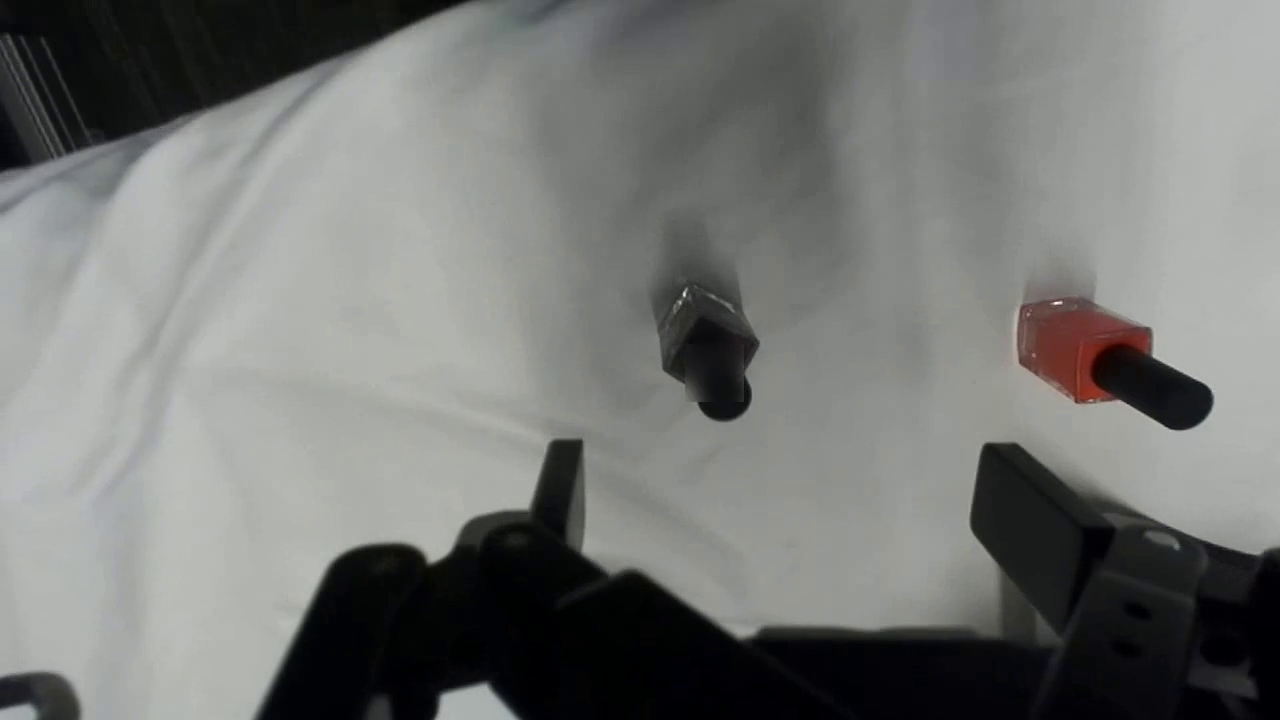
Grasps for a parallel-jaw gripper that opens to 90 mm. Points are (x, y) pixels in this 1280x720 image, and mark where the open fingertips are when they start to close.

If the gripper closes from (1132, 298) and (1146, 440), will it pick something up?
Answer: Yes

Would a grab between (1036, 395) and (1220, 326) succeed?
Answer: Yes

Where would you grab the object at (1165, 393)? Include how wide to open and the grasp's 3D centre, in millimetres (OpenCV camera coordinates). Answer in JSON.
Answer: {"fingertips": [[1050, 392], [1210, 349]], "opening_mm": 56, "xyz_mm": [172, 2, 260]}

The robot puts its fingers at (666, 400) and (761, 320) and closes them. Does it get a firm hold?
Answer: Yes

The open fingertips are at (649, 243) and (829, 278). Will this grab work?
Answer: No

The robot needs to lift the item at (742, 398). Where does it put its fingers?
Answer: [[661, 393], [761, 323]]

